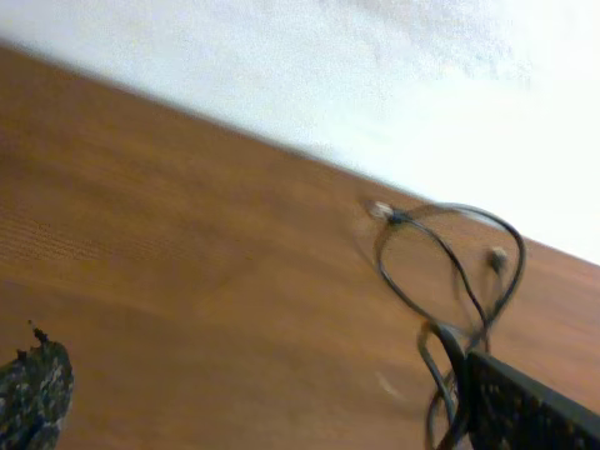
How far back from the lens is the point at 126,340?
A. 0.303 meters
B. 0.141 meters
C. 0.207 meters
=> C
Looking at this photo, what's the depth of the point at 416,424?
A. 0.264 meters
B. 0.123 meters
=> A
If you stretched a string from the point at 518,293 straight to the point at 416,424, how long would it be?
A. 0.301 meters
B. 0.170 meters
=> B
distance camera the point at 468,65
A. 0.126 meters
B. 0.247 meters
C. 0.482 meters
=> B
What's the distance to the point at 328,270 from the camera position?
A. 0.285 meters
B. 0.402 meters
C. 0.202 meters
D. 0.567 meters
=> A
